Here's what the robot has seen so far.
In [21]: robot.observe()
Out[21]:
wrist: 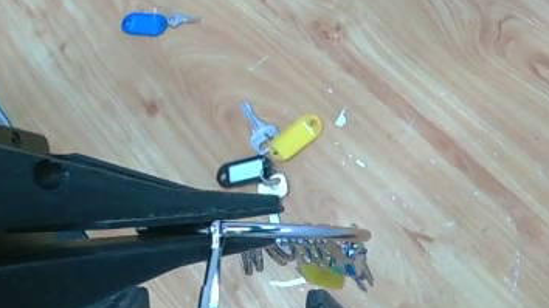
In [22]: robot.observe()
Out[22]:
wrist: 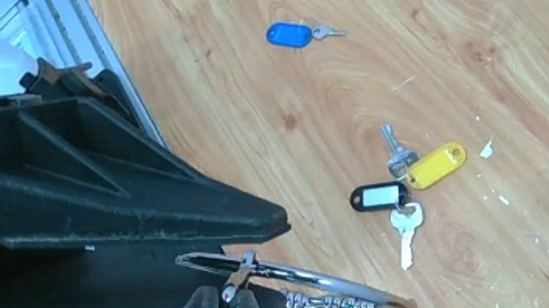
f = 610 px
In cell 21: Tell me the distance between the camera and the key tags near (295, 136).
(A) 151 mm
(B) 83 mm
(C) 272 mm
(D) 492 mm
D
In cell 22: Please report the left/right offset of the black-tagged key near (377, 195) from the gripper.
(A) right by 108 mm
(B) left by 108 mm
A
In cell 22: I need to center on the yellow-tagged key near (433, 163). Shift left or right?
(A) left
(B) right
B
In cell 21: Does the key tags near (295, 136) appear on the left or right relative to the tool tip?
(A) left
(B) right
B
